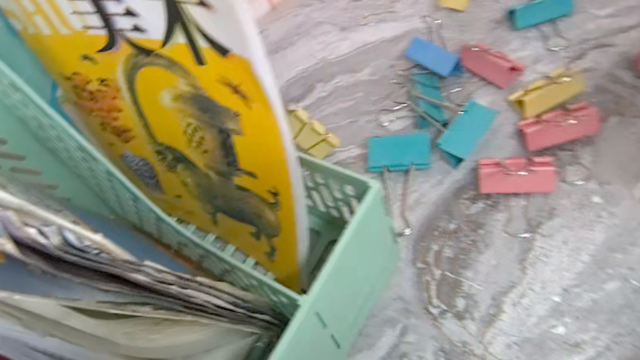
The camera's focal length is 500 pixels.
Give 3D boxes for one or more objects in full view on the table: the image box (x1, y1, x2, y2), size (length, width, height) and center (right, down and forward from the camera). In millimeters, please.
1. red binder clip: [478, 157, 557, 194]; [48, 23, 19]; [141, -4, 369] mm
2. red binder clip: [518, 103, 601, 151]; [53, 23, 21]; [177, -37, 379] mm
3. yellow binder clip: [508, 71, 586, 119]; [52, 20, 19]; [178, -62, 398] mm
4. red binder clip: [460, 45, 525, 88]; [48, 22, 19]; [144, -90, 428] mm

